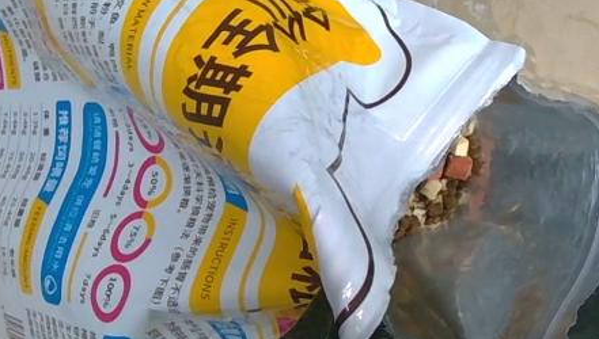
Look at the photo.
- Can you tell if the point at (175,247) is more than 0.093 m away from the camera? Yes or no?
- yes
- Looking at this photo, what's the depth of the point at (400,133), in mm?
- Roughly 158 mm from the viewpoint.
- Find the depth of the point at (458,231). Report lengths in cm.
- I'd estimate 22.2 cm.
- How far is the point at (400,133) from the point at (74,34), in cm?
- Approximately 10.8 cm.
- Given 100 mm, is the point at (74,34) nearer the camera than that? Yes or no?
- no
